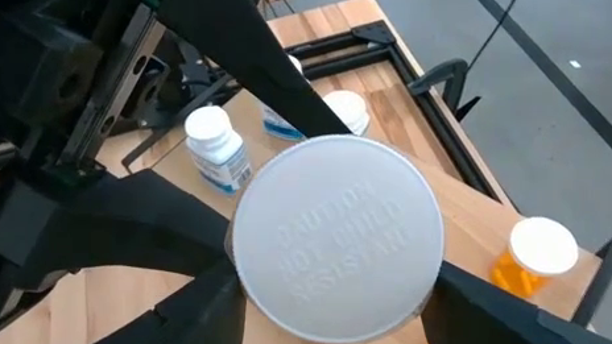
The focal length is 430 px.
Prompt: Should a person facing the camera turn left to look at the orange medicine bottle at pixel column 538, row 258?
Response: yes

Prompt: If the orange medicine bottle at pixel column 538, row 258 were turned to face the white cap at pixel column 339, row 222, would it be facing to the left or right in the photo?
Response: left

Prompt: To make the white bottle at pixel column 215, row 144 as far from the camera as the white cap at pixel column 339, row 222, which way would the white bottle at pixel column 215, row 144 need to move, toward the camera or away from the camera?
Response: toward the camera

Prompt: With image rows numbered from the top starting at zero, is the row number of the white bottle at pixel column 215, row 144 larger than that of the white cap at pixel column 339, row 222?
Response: no

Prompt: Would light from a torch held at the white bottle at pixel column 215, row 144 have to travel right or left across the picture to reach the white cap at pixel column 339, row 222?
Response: right

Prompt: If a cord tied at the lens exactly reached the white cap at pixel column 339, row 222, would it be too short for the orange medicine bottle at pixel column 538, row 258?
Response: yes

